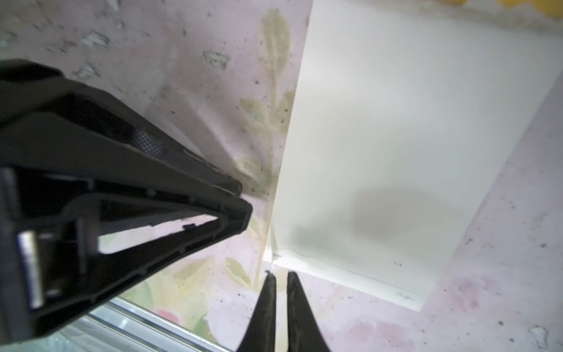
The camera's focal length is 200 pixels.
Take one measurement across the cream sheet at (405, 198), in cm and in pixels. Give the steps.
Actual span ≈ 13.9 cm
Edge pixels: (386, 299), (441, 20)
Span in the image = √((441 − 386)² + (299 − 20)²) = 284 px
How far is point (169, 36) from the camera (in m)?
0.100
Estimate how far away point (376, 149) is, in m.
0.099
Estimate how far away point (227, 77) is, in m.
0.101
